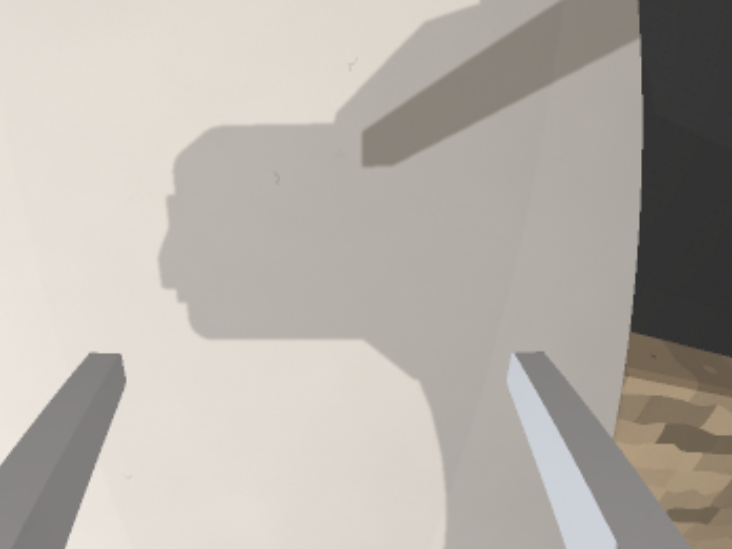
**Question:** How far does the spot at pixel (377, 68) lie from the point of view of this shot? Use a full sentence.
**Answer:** As far as I can tell, the spot at pixel (377, 68) is 125 millimetres from the camera.

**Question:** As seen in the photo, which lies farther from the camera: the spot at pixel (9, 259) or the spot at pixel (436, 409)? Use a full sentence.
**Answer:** Comparing the spot at pixel (436, 409) and the spot at pixel (9, 259), the more distant object is the spot at pixel (436, 409).

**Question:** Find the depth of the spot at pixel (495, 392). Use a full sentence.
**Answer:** The distance between the lens and the spot at pixel (495, 392) is 168 millimetres.

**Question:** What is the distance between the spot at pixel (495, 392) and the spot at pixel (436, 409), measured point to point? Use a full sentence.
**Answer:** The spot at pixel (436, 409) lies at a distance from the spot at pixel (495, 392) of about 17 millimetres.

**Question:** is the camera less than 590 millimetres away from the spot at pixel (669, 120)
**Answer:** no

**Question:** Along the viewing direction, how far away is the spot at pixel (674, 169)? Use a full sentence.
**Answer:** Along the camera's viewing axis, the spot at pixel (674, 169) is 993 millimetres out.

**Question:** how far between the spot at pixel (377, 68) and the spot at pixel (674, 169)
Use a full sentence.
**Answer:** The spot at pixel (377, 68) and the spot at pixel (674, 169) are 1039 millimetres apart.

